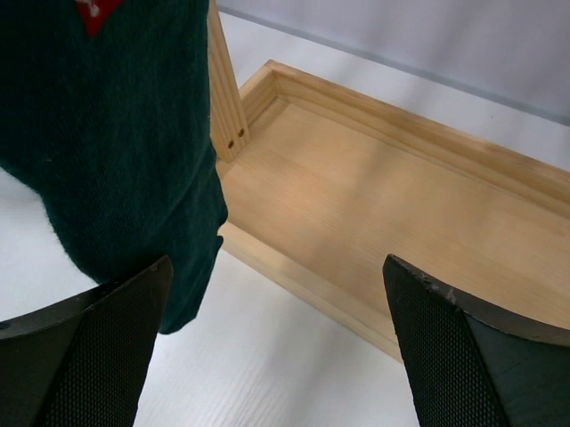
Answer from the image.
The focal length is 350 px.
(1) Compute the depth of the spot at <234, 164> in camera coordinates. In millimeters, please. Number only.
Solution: 438
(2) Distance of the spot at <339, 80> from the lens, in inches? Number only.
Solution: 19.8
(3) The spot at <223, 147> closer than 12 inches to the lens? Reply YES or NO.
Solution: NO
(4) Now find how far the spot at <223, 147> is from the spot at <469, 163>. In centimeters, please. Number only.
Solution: 28.0
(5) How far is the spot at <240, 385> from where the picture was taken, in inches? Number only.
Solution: 12.4
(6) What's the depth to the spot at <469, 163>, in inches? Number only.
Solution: 15.0
